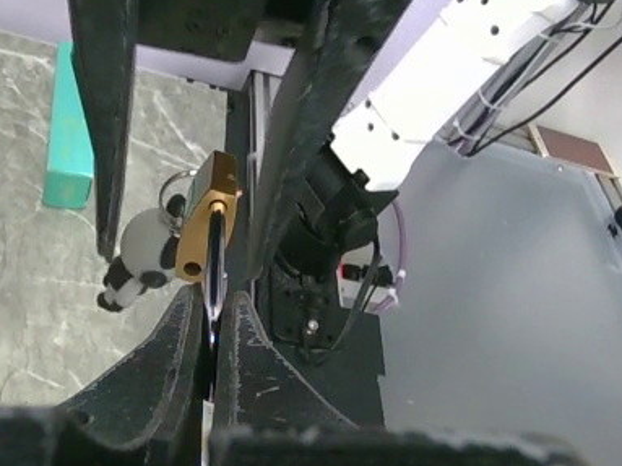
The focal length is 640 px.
[INFO] the spot at pixel <203, 130> or the spot at pixel <39, 185> in front: The spot at pixel <39, 185>
[INFO] depth at the spot at pixel <397, 7>: 6.5in
[INFO] lens-to-spot at pixel <194, 244> distance: 6.7in
